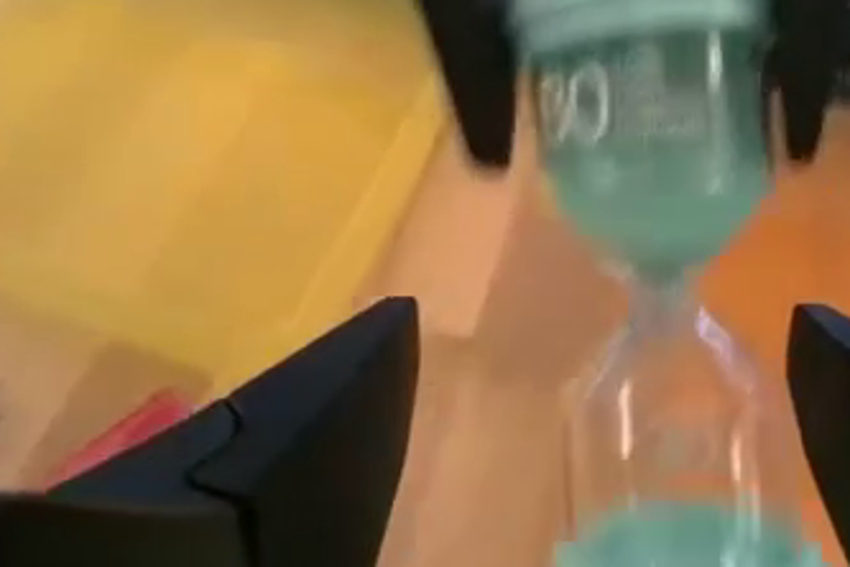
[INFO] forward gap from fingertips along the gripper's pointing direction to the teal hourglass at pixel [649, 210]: 1.5 centimeters
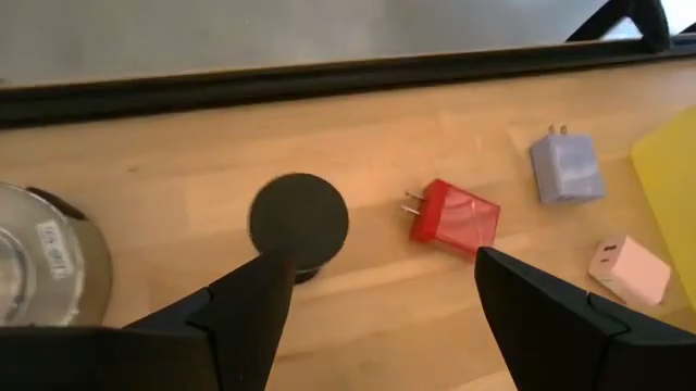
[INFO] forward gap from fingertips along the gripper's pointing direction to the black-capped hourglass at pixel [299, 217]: 5.2 centimeters
